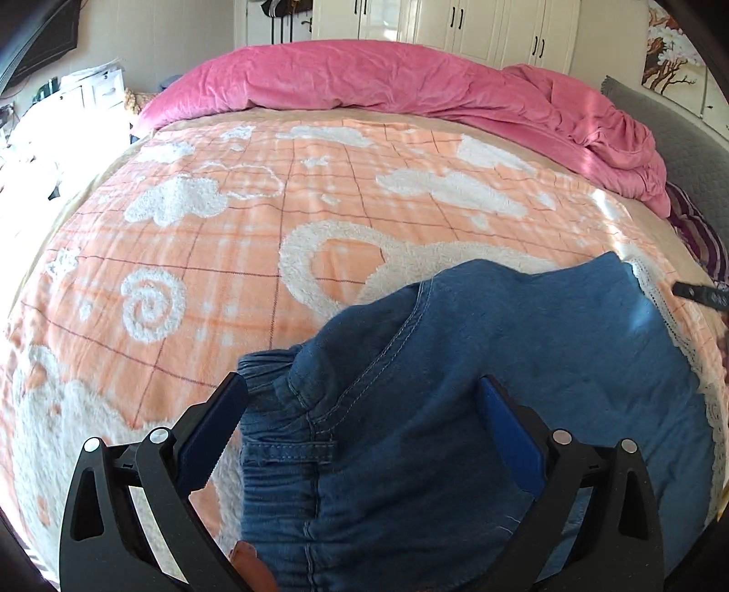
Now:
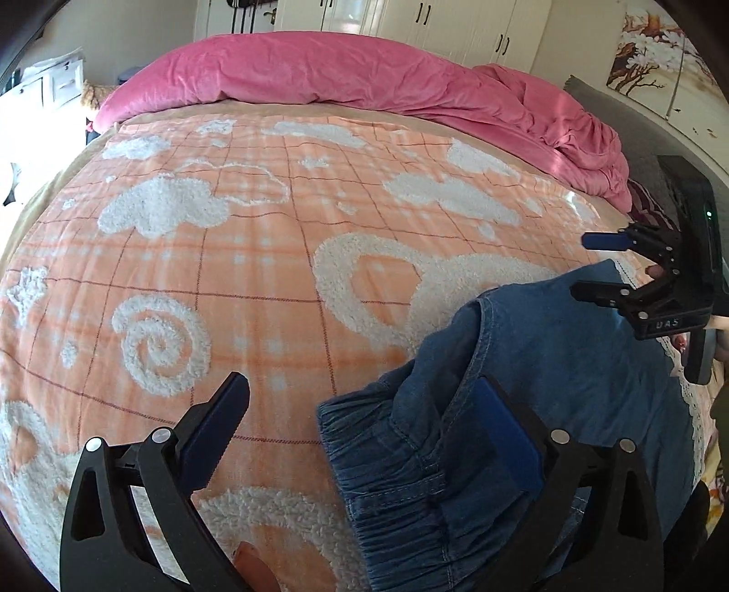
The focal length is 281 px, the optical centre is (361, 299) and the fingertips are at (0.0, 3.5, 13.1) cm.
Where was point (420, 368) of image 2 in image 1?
[322, 333]
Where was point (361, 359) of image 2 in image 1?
[299, 327]
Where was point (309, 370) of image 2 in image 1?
[253, 331]
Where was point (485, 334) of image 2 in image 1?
[417, 313]
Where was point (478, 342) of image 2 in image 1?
[406, 321]
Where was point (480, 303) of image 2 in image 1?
[420, 285]
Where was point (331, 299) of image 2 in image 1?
[287, 275]
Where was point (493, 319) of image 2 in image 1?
[428, 300]
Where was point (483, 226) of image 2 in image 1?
[477, 216]
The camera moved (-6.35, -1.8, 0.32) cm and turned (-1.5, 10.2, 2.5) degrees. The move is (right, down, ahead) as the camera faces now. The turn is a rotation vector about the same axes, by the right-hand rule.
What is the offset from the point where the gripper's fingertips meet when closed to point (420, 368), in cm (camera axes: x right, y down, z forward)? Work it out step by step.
Match in image 1: (322, 333)
Lens distortion: small
Without the rotation = (322, 333) rotated by (1.5, -10.2, -2.5) degrees = (271, 330)
Parallax in x = 271 - 420 = -149 px
Pixels from centre = 271 - 361 = -90 px
Depth = (focal length * move right - pixels from centre * move ahead) / parallax = (281 * (-6.35) - (-90) * 0.32) / (-149) = (-1784.35 - (-28.8)) / (-149) = -1755.55 / (-149) = 11.8 cm
Right of the camera = (x - centre x) * depth / focal length = (420 - 361) * 11.8 / 281 = 2.5 cm
Down from the camera = (y - centre y) * depth / focal length = (368 - 299) * 11.8 / 281 = 2.9 cm
Offset = (right, down, depth) - fingertips = (2.5, 2.9, 11.8) - (0.0, 3.5, 13.1) = (2.5, -0.6, -1.3) cm
Is that point where the fingertips would close? maybe
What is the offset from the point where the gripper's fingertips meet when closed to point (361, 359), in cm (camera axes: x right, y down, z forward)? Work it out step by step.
Match in image 1: (299, 327)
Lens distortion: small
Without the rotation = (299, 327) rotated by (1.5, -10.2, -2.5) degrees = (245, 325)
Parallax in x = 245 - 361 = -116 px
Pixels from centre = 245 - 361 = -116 px
Depth = (focal length * move right - pixels from centre * move ahead) / parallax = (281 * (-6.35) - (-116) * 0.32) / (-116) = (-1784.35 - (-37.12)) / (-116) = -1747.23 / (-116) = 15.1 cm
Right of the camera = (x - centre x) * depth / focal length = (361 - 361) * 15.1 / 281 = 0.0 cm
Down from the camera = (y - centre y) * depth / focal length = (359 - 299) * 15.1 / 281 = 3.2 cm
Offset = (right, down, depth) - fingertips = (0.0, 3.2, 15.1) - (0.0, 3.5, 13.1) = (0.0, -0.3, 2.0) cm
Is that point where the fingertips would close? no
